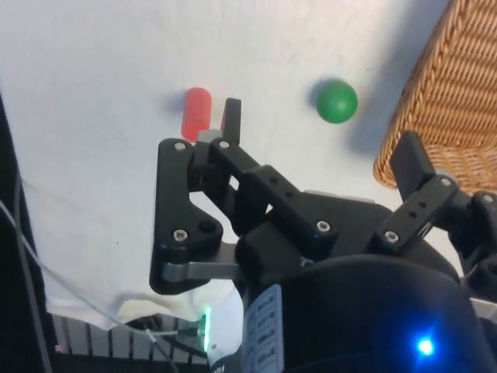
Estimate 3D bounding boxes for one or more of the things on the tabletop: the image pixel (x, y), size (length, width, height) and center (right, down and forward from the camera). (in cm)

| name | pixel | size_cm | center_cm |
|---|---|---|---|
| green ball | [337, 102] | [3.9, 3.3, 4.1] | [9.1, -9.4, 49.6] |

